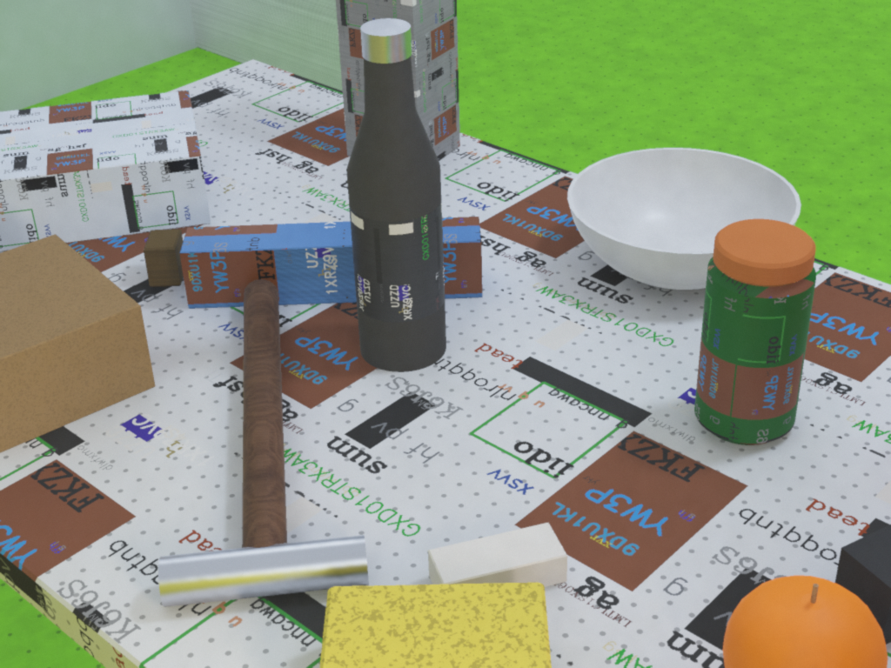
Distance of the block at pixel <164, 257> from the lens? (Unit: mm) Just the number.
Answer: 975
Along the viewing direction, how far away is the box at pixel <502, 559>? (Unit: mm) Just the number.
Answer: 701
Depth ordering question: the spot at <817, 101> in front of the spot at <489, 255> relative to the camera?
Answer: no
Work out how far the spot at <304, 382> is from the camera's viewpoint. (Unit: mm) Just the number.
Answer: 880
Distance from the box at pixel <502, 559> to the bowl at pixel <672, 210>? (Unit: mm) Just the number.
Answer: 429
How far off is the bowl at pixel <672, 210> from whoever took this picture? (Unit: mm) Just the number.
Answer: 1038
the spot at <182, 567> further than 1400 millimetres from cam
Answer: no
